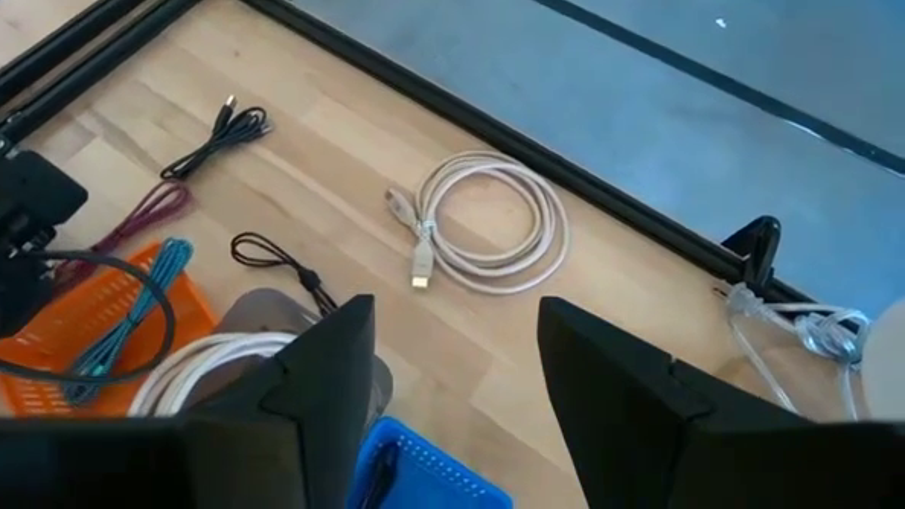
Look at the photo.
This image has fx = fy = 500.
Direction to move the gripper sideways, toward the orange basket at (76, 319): left.
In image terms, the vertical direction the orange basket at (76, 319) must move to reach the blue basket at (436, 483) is down.
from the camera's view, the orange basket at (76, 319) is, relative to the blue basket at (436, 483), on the left.
